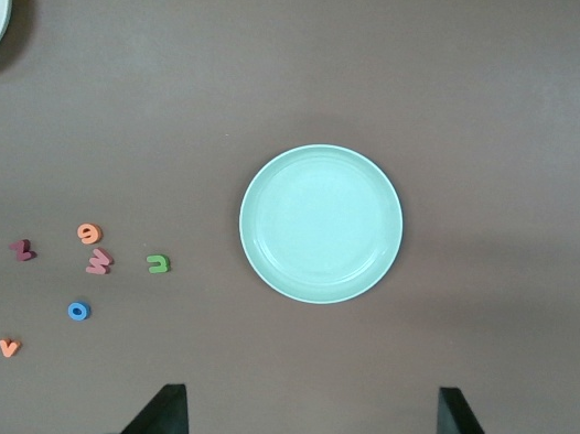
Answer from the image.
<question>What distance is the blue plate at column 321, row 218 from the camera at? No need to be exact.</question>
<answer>approximately 539 mm</answer>
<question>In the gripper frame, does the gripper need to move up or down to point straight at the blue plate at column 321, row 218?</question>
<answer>up</answer>
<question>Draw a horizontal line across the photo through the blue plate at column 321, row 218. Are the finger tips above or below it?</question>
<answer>below</answer>
